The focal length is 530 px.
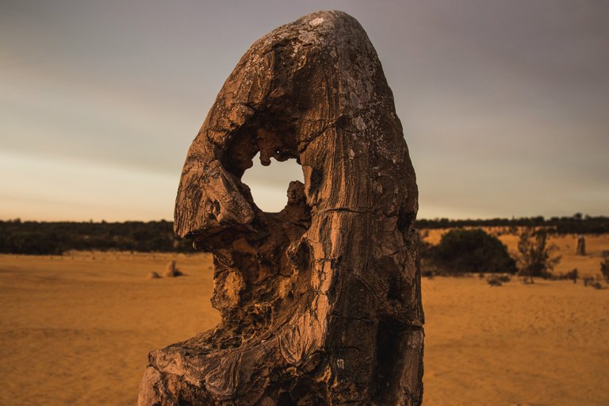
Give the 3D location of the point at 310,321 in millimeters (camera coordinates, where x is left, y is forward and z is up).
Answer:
(-33, 2900, -653)

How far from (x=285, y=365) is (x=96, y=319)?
1171cm

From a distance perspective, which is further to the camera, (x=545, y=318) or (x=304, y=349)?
(x=545, y=318)

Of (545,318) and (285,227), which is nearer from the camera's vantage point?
(285,227)

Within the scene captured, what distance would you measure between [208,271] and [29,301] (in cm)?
1142

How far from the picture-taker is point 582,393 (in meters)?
8.15

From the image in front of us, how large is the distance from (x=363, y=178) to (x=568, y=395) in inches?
274

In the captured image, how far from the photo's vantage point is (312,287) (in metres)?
3.01

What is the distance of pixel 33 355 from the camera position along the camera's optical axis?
979 centimetres

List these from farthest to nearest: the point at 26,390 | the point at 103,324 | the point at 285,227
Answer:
the point at 103,324
the point at 26,390
the point at 285,227

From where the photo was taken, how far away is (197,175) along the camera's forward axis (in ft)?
10.7

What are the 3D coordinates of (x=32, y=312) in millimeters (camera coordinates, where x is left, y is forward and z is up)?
(7023, 13570, -2811)

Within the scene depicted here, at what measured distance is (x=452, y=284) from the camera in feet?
63.8

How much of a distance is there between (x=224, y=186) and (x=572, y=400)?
7.18 m

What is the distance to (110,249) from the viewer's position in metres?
36.3

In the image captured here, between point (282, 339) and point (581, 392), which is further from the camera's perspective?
point (581, 392)

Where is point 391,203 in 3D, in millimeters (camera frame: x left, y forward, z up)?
(-528, 3201, -2)

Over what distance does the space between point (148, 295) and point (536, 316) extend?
38.6 feet

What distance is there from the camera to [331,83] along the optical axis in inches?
126

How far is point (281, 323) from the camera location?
3.20 metres

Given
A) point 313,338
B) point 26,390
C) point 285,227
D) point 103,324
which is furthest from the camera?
point 103,324

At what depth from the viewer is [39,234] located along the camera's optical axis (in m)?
31.5

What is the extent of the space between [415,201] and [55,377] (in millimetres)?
7727
